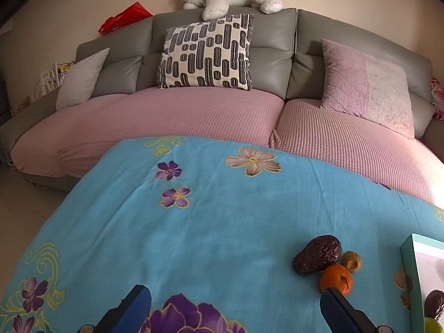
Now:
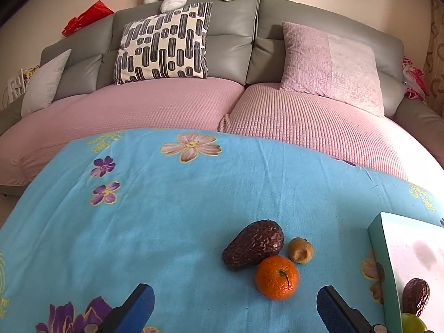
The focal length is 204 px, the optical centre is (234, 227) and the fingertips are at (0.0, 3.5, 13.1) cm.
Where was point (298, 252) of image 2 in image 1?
[351, 263]
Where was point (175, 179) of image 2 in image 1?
[244, 191]
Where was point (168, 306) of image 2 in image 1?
[249, 304]
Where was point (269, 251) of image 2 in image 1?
[332, 260]
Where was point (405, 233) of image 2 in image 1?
[430, 252]
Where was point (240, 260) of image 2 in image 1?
[309, 267]
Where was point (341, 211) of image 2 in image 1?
[380, 231]
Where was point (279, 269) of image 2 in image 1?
[340, 275]
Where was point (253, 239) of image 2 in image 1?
[320, 250]
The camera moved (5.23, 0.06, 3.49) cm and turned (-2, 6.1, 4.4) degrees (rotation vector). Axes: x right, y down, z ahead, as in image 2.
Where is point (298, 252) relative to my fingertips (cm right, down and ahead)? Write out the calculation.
Match in image 1: (351, 263)
Lens distortion: too large to triangulate
Depth ≈ 17.7 cm
Right of the camera ≈ 5.8 cm
Down from the camera ≈ 2.3 cm
From the fingertips = (right, down, depth) − fingertips = (5.8, 2.3, 17.7) − (0.0, 3.5, 13.1) = (5.8, -1.2, 4.6) cm
Between the fingers? no
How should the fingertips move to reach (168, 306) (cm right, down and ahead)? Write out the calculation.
Match in image 1: (249, 304)
Lens distortion: too large to triangulate
Depth ≈ 15.0 cm
Right of the camera ≈ -5.3 cm
Down from the camera ≈ 6.4 cm
From the fingertips = (right, down, depth) − fingertips = (-5.3, 6.4, 15.0) − (0.0, 3.5, 13.1) = (-5.3, 2.9, 1.9) cm
Between the fingers? no
